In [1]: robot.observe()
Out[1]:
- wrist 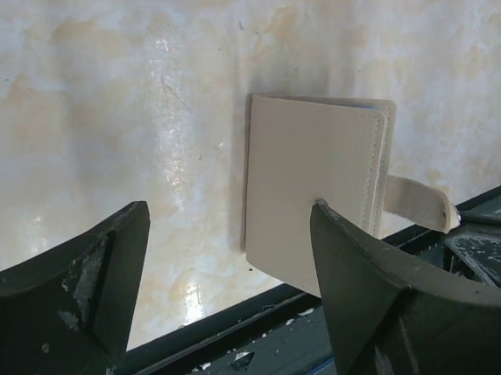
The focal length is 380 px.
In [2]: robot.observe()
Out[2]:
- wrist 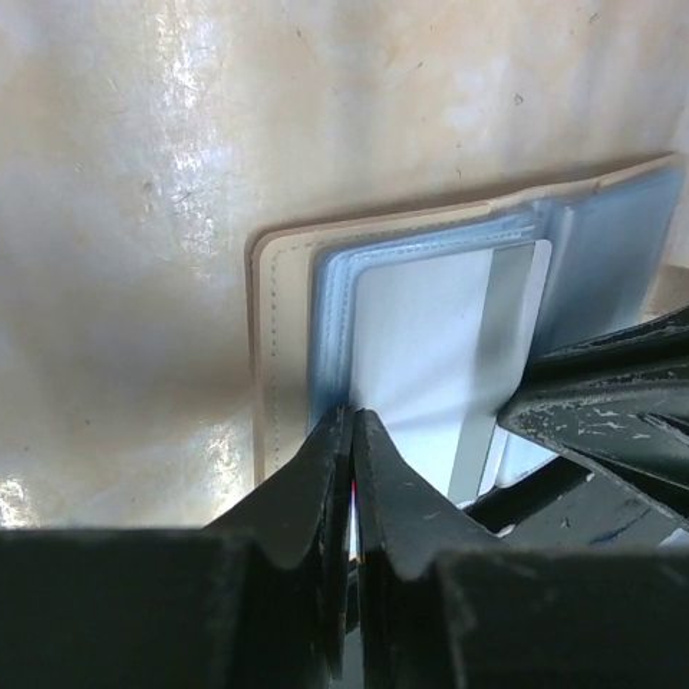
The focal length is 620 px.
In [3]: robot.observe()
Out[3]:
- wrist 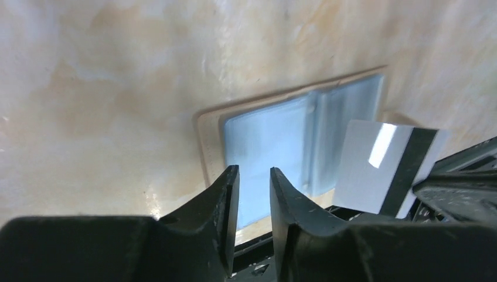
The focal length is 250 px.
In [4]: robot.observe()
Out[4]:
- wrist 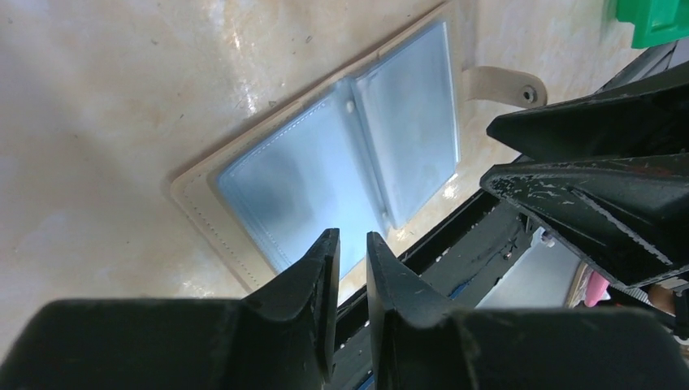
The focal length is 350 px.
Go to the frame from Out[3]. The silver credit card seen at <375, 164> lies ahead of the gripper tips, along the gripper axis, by 14 mm.
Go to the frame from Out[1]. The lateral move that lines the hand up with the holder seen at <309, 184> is 44 mm right.
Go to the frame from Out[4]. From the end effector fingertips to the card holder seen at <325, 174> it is 33 mm.
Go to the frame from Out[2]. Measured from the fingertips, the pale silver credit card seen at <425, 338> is 29 mm away.
